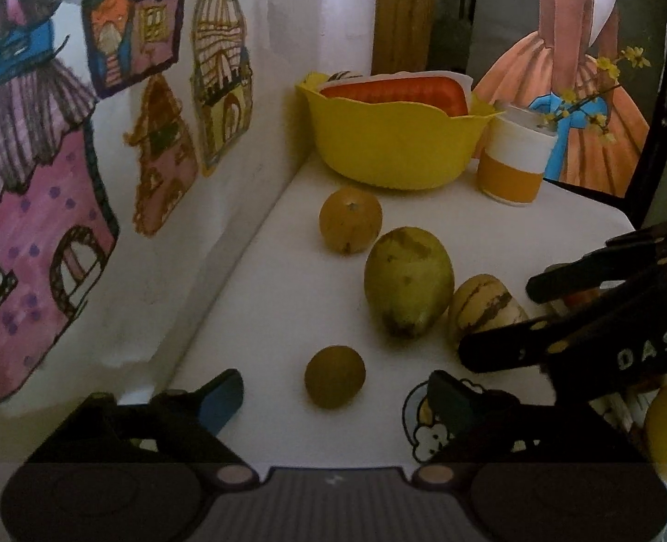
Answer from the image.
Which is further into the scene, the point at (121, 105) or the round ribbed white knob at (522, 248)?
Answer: No round ribbed white knob in view, so I can't say.
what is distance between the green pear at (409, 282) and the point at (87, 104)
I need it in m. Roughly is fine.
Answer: That's roughly 0.15 m.
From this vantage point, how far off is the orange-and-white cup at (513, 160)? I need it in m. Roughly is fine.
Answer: Around 0.32 m.
